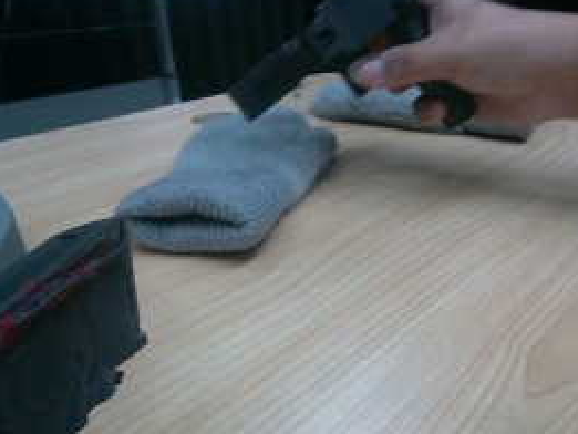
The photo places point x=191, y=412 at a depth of 16.8 centimeters.
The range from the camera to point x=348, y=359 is 18.5 centimeters.
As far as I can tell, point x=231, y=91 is 29.9 centimeters from the camera.
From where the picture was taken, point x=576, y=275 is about 22.3 centimeters away.
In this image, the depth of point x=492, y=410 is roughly 15.8 centimeters.
